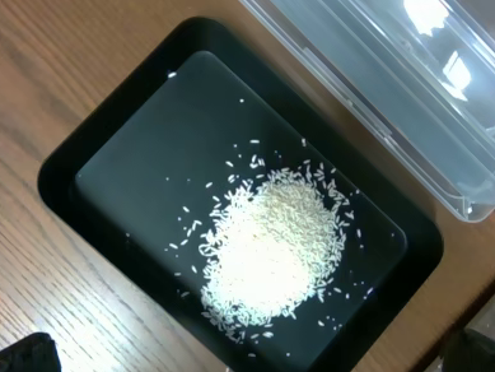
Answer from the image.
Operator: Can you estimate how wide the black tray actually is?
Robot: 204 mm
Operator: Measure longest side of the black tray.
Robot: 295 mm
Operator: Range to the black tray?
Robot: 348 mm
